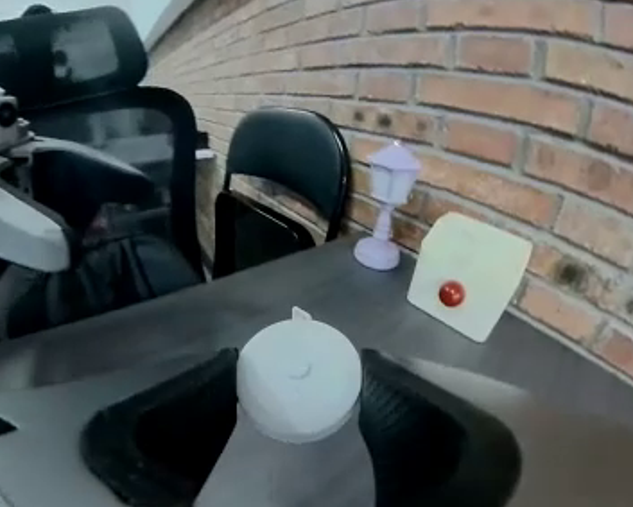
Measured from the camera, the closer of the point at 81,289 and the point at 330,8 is the point at 81,289.
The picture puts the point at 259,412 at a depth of 4 inches.
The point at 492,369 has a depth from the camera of 11 inches.
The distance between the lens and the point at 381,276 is 16 inches.
